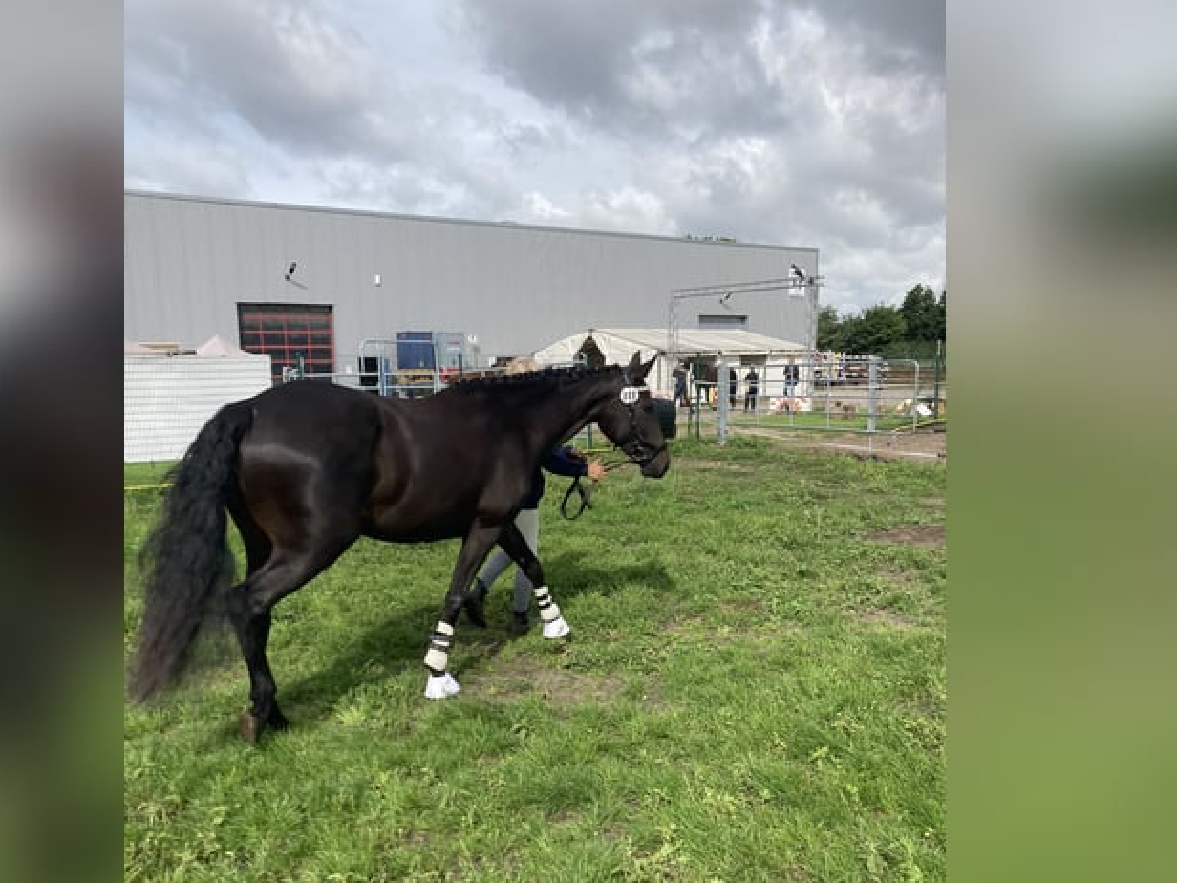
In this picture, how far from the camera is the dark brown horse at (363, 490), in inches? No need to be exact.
Somewhere near 179 in.
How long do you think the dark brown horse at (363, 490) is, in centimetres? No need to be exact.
255 cm.
